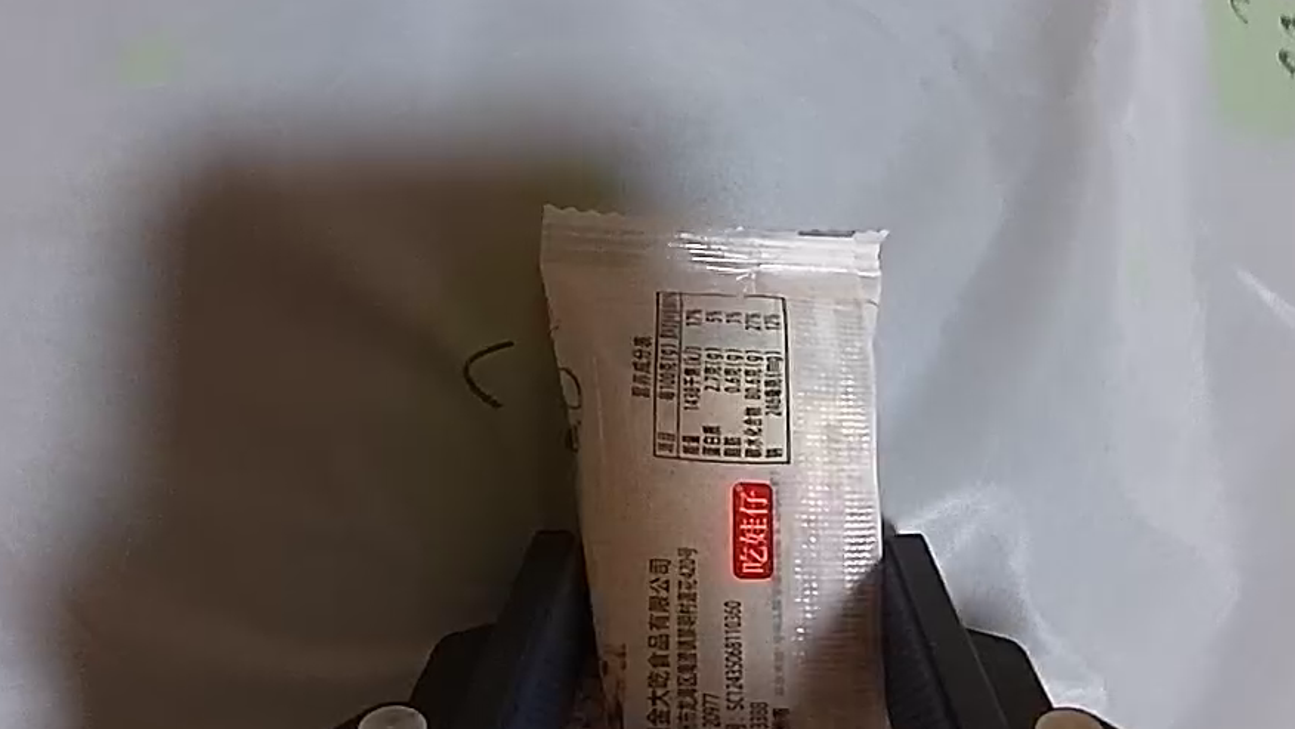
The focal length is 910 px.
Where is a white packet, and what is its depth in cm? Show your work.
Location: (711, 354)
Edge pixels: (584, 540), (878, 541)
Size in the image = sqrt((878 - 584)^2 + (541 - 540)^2) = 294 px
Actual size ≈ 3.7 cm
Depth = focal length * actual size / size in the image = 910 * 3.7 / 294 = 11.5 cm
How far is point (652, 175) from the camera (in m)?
0.14
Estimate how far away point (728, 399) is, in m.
0.12
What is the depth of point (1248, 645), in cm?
12.7
